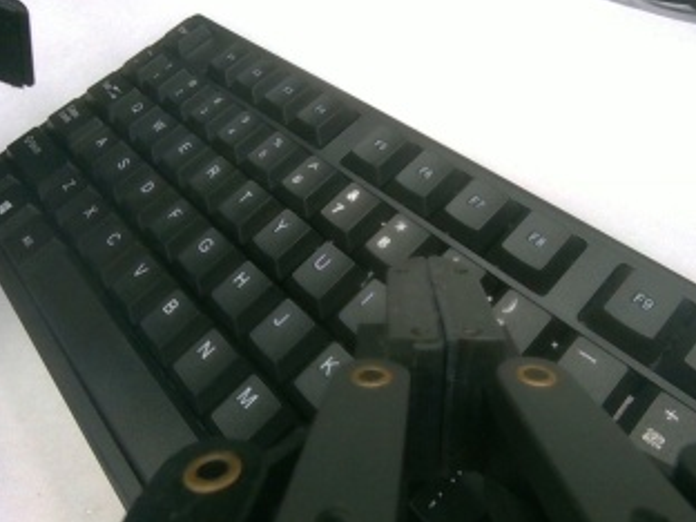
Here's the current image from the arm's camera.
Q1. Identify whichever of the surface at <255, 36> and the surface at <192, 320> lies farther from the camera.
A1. the surface at <255, 36>

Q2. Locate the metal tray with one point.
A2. No metal tray in view, so I can't say.

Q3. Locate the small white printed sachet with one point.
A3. I don't see the small white printed sachet anywhere in the frame.

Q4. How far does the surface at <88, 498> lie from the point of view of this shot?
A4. 5.3 in

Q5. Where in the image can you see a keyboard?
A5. <201, 197>

